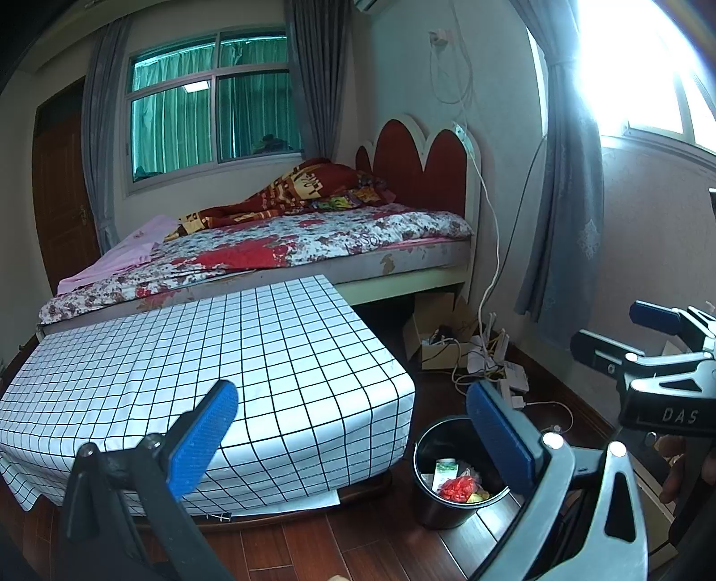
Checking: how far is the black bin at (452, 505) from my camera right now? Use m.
about 0.368 metres
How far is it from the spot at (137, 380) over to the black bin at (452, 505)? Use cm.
about 65.3 centimetres
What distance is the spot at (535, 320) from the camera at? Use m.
about 0.753 metres
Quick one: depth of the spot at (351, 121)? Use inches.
about 78.7 inches
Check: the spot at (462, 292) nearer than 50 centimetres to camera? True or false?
false
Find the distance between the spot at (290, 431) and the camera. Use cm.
about 34.8 centimetres
